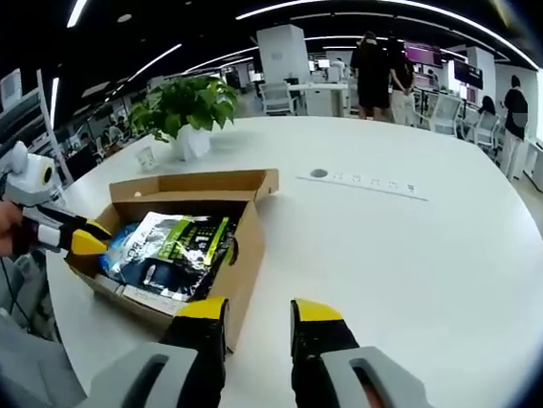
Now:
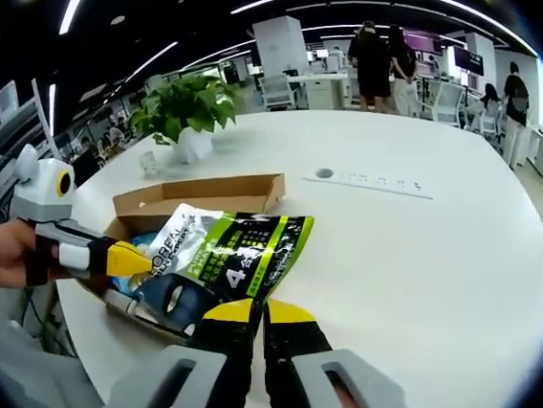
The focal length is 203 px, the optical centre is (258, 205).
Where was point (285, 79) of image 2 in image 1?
[286, 86]
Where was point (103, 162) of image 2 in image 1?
[101, 159]
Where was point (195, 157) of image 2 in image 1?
[192, 155]
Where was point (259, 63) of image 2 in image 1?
[261, 70]
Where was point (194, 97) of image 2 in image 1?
[195, 96]
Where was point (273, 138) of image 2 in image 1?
[270, 140]
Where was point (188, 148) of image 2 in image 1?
[186, 146]
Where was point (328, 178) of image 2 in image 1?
[322, 178]
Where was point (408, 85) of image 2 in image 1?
[405, 97]
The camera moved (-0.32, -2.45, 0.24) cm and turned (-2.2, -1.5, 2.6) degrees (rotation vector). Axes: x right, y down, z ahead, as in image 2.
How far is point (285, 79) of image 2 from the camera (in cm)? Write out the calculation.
In image 1: (286, 86)
Lens distortion: too large to triangulate
Estimated depth ≈ 263.0 cm
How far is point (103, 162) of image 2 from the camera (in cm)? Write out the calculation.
In image 1: (101, 159)
Lens distortion: too large to triangulate
Estimated depth ≈ 383.8 cm
